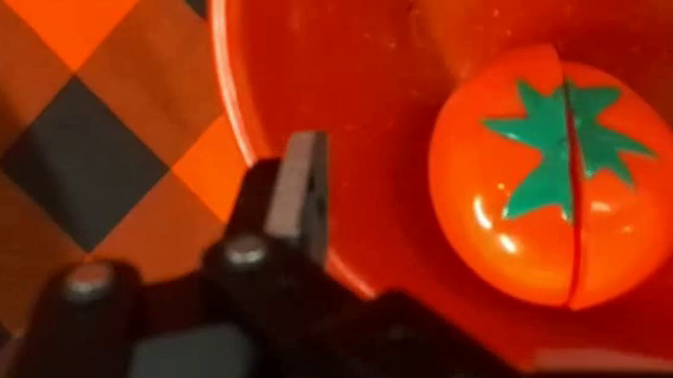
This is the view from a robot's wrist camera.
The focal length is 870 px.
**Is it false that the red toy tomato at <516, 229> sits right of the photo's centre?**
No.

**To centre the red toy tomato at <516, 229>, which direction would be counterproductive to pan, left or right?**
Left.

